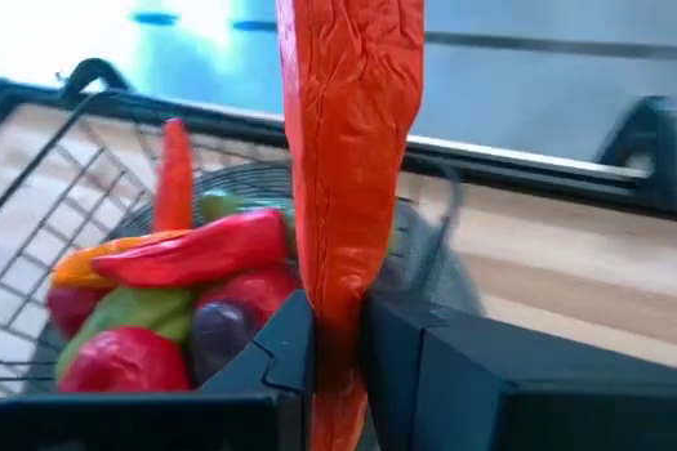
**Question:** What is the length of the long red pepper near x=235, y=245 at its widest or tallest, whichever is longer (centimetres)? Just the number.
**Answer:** 11.1

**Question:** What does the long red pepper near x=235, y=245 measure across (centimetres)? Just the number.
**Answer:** 3.1

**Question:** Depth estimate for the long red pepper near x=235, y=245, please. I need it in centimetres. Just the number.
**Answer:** 25.1

